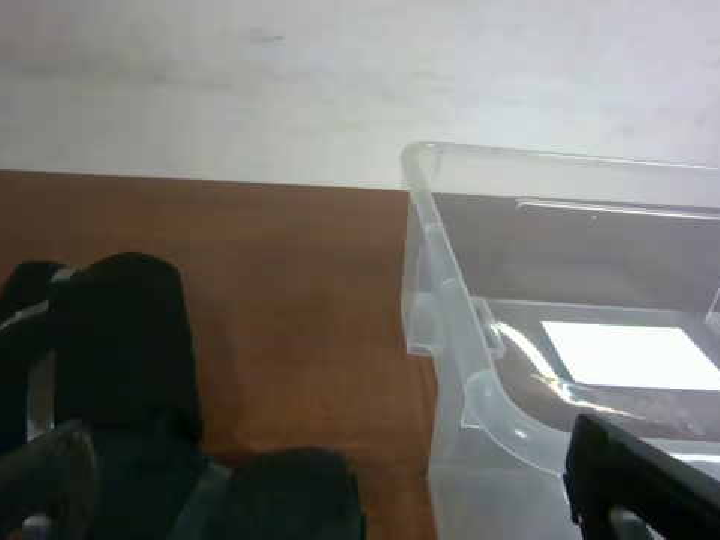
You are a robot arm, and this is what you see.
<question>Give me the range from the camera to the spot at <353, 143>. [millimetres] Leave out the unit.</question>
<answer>598</answer>
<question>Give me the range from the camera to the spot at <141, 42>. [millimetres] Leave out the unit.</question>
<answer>514</answer>
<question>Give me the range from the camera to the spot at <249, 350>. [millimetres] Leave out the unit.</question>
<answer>354</answer>
